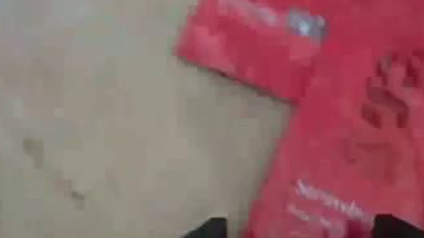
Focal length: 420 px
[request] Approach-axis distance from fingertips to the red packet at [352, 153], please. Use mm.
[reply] 12
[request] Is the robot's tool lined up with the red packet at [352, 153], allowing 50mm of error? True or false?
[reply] True.
